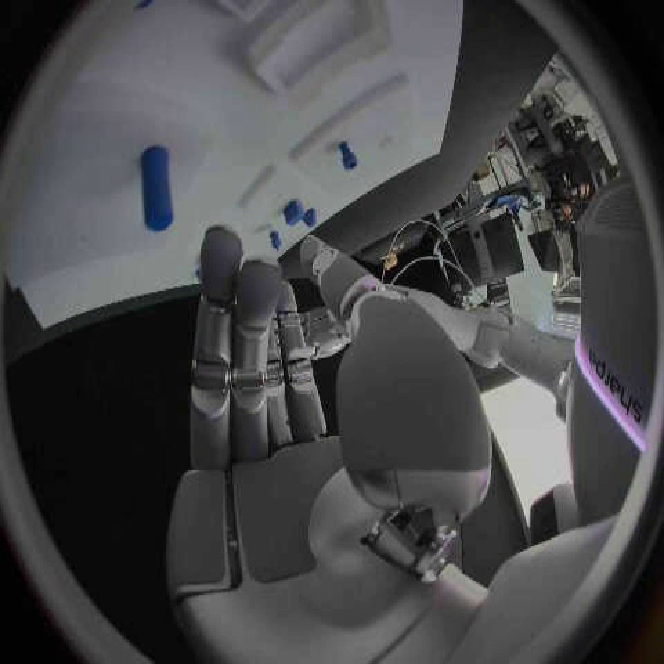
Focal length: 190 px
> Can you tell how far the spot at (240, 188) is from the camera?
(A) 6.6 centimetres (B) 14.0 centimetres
B
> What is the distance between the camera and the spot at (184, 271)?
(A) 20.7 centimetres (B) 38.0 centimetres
A
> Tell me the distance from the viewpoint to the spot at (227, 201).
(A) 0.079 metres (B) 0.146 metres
B
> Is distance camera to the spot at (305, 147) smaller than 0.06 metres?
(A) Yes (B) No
B
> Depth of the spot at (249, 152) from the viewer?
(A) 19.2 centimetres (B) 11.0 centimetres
B
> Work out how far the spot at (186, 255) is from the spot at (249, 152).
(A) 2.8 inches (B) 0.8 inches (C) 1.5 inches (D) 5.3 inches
D
